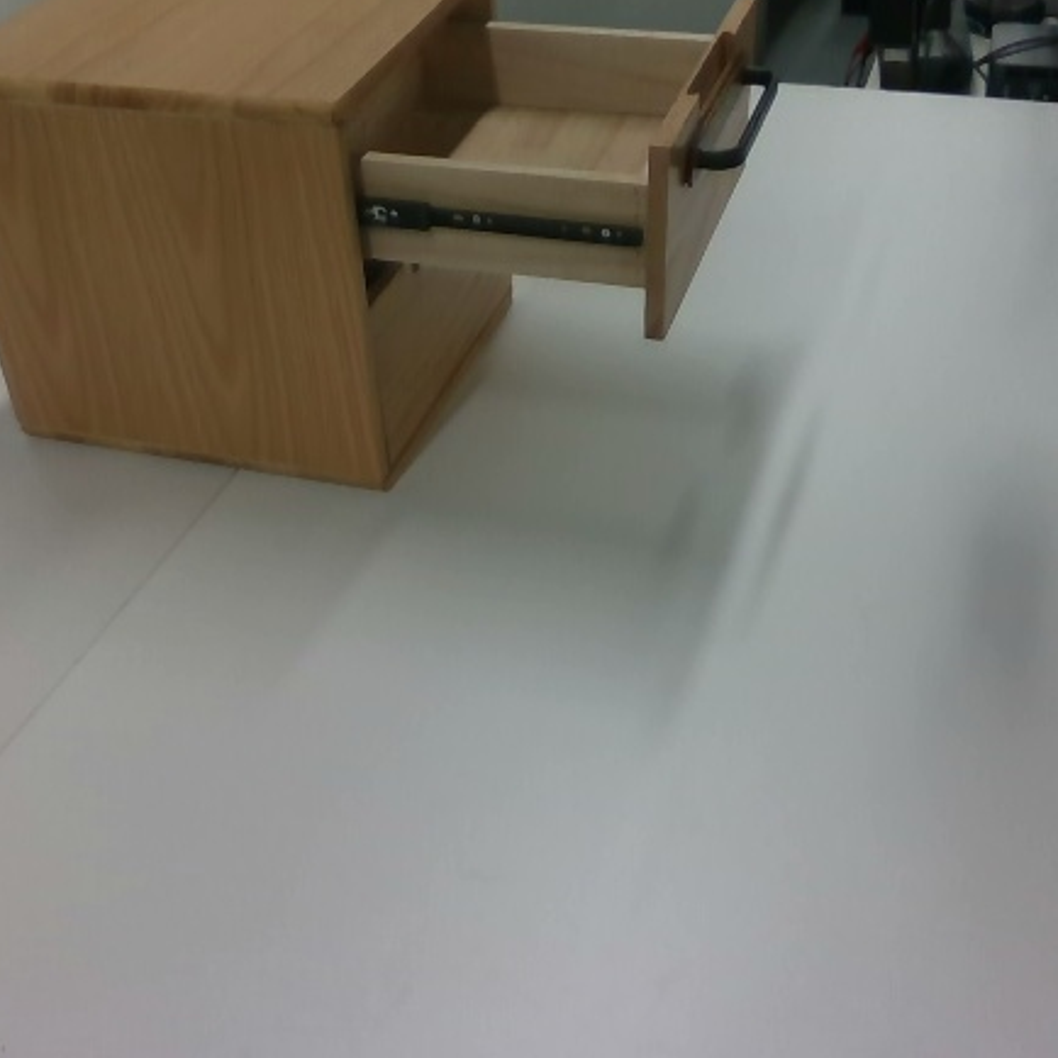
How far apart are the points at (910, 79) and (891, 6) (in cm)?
6.7
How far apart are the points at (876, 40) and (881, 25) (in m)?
0.01
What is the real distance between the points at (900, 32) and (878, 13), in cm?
1.9
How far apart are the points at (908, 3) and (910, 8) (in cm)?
0.4
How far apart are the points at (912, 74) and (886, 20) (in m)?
0.04
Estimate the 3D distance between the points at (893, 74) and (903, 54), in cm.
1.6
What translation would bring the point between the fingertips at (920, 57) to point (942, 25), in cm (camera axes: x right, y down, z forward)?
2.2, -2.8, 2.1
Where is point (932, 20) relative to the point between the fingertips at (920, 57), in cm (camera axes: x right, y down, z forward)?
1.5, -3.2, 2.2
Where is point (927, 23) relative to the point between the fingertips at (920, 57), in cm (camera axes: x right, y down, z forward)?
1.2, -3.1, 2.4
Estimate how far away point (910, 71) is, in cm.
99.1
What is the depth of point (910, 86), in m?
1.00
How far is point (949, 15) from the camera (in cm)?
104.7
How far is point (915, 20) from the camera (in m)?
0.95
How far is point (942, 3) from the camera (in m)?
1.04
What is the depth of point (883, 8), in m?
0.95
